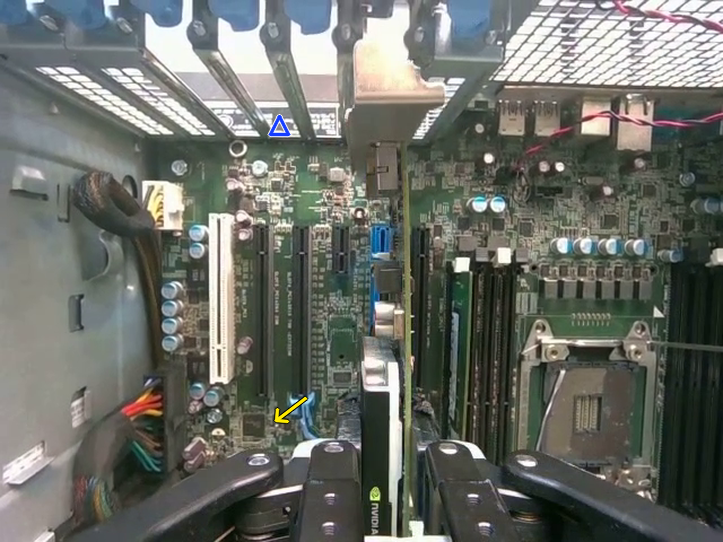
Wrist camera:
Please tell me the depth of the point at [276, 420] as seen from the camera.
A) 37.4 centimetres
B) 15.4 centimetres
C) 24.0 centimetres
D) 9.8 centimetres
C
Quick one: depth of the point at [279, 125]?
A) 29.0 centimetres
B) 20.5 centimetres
B
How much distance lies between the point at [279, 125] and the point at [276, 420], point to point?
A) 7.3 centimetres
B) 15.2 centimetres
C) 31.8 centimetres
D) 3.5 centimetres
B
